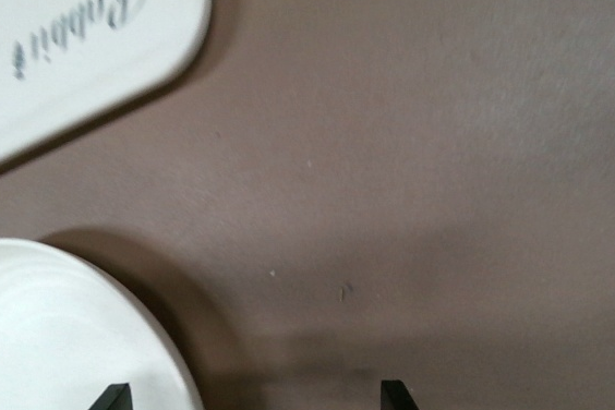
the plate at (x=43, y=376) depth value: 8.8in.
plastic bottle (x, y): No plastic bottle visible.
